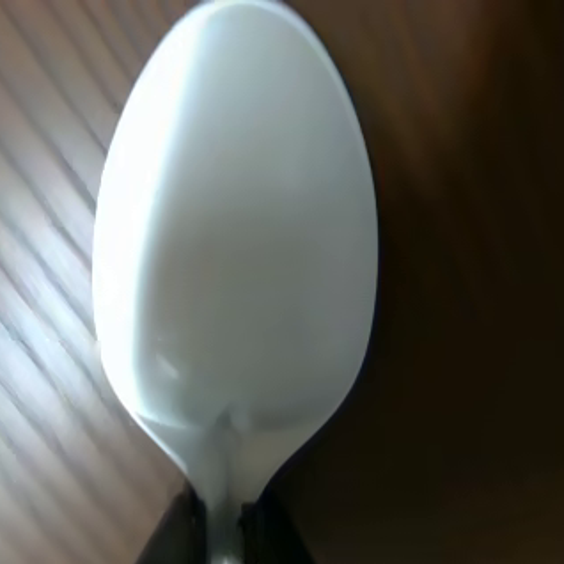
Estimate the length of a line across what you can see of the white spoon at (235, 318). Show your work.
Actual size ≈ 4.0 cm
Opposite edges: (96, 318), (371, 318)
Size in the image = 371 − 96 = 275 px
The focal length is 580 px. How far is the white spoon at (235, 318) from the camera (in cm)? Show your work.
Depth = focal length × actual size / size in the image = 580 × 4.0 / 275 = 8.4 cm
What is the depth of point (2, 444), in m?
0.099
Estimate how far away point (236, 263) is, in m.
0.080
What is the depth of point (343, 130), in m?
0.073
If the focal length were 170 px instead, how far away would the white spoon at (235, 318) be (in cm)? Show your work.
Depth = focal length × actual size / size in the image = 170 × 4.0 / 275 = 2.5 cm
